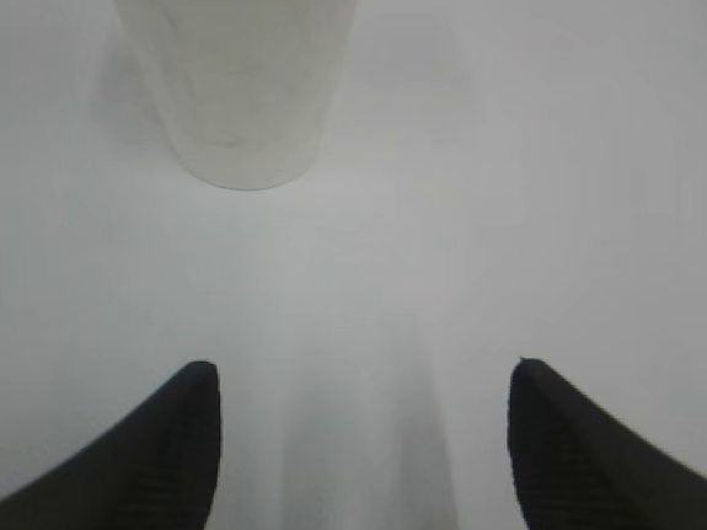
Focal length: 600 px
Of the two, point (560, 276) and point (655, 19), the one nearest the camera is point (560, 276).
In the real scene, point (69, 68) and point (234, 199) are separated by 9.1 cm, point to point.
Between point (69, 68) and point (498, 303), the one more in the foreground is point (498, 303).
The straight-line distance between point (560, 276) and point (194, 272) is 11.6 cm.
